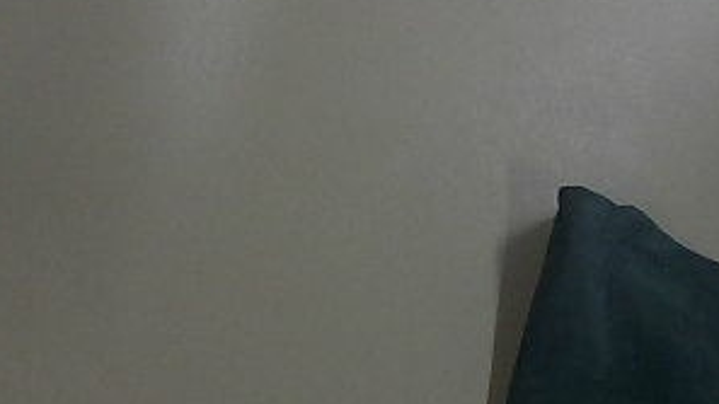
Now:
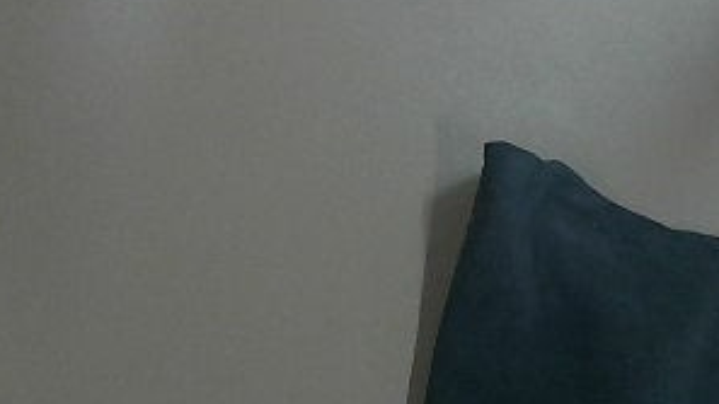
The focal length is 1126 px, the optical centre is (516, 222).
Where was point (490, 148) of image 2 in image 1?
[565, 193]
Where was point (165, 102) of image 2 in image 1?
[244, 144]
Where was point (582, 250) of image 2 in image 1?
[654, 295]
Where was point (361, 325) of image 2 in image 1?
[436, 370]
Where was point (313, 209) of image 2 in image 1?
[388, 252]
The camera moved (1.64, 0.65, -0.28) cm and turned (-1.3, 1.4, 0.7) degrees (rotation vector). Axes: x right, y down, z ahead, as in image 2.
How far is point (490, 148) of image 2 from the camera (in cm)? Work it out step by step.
Match in image 1: (565, 193)
Lens distortion: small
Without the rotation = (565, 193) rotated by (1.3, -1.4, -0.7) degrees = (537, 167)
Parallax in x = 537 − 490 = 47 px
Pixels from centre = 537 − 516 = 21 px
Depth = (focal length × move right − pixels from centre × move ahead) ÷ parallax = (1126 × 1.64 − 21 × (-0.28)) ÷ 47 = (1846.64 − (-5.88)) ÷ 47 = 1852.52 ÷ 47 = 39.4 cm
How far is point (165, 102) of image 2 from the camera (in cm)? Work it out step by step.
Match in image 1: (244, 144)
Lens distortion: small
Without the rotation = (244, 144) rotated by (1.3, -1.4, -0.7) degrees = (213, 121)
Parallax in x = 213 − 165 = 48 px
Pixels from centre = 213 − 516 = -303 px
Depth = (focal length × move right − pixels from centre × move ahead) ÷ parallax = (1126 × 1.64 − (-303) × (-0.28)) ÷ 48 = (1846.64 − 84.84) ÷ 48 = 1761.8 ÷ 48 = 36.7 cm
